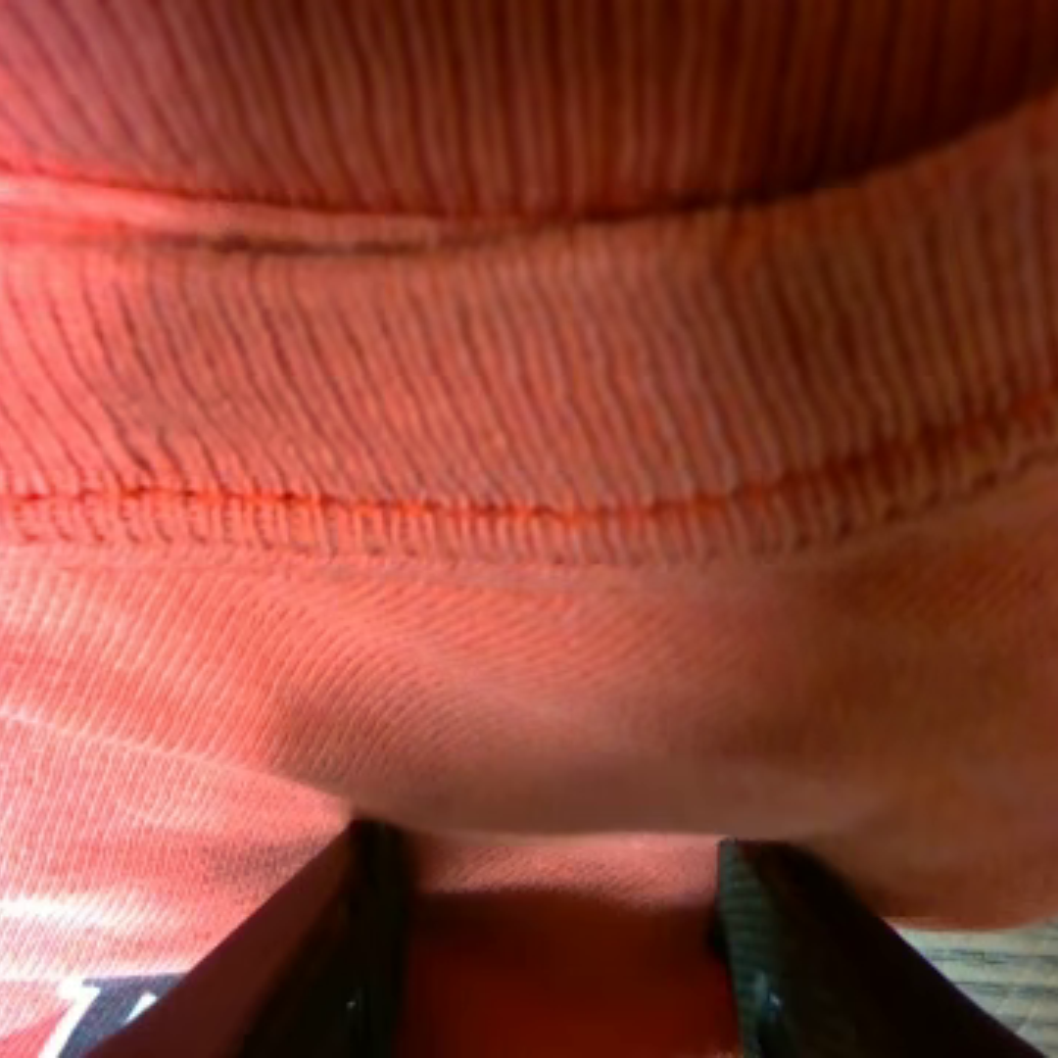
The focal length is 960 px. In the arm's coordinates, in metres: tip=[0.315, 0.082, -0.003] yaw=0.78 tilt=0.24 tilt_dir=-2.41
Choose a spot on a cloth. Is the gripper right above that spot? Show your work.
Cloth: pixel (595, 436)
Where the gripper would land: (562, 875)
Gap right in the picture ≈ 0.005 m
Gap up in the picture ≈ 0.050 m
Picture right, in the arm's axes = (cos(yaw), sin(yaw)) = (cos(0.78), sin(0.78)) = (0.711, 0.703)
Picture up, in the arm's axes = (-sin(yaw), cos(yaw)) = (-0.703, 0.711)
Move = gap right * picture right + gap up * picture up = 0.005 * (0.711, 0.703) + 0.050 * (-0.703, 0.711) = (-0.032, 0.039) m
Target = tip + move = (0.315, 0.082) + (-0.032, 0.039) = (0.283, 0.121) m
Distance to move = sqrt((-0.032)^2 + 0.039^2) = 0.050 m
Lined up (within 0.02 m)? 0.050 >= 0.02, so no
